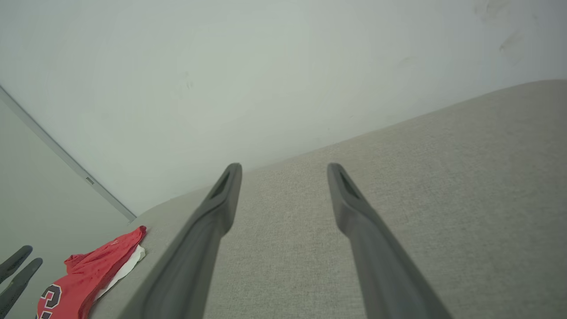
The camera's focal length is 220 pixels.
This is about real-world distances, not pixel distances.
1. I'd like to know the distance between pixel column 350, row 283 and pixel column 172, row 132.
71.9 cm
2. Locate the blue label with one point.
I don't see any blue label in this image.
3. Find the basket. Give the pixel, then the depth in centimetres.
I don't see the basket anywhere in the frame.
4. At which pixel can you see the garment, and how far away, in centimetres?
column 88, row 274, 45.2 cm
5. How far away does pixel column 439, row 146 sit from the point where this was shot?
31.7 cm
